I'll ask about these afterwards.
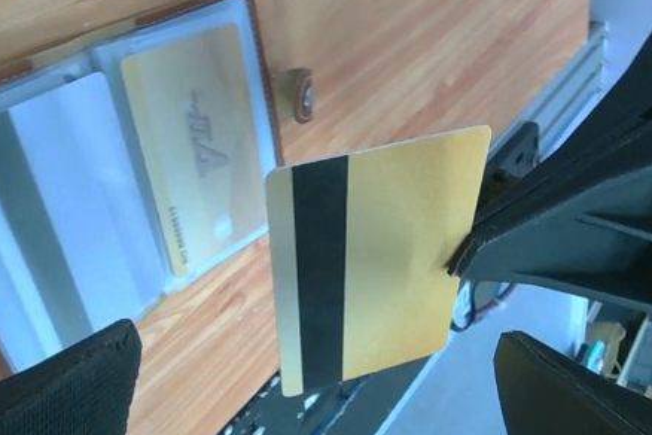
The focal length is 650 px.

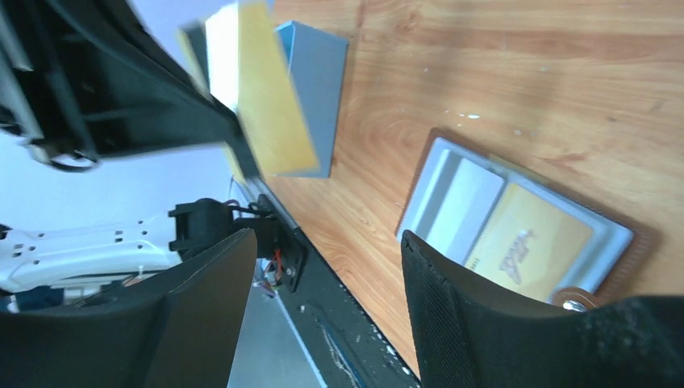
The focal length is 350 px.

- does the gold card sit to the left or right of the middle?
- Right
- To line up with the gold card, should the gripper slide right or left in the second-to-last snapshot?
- Left
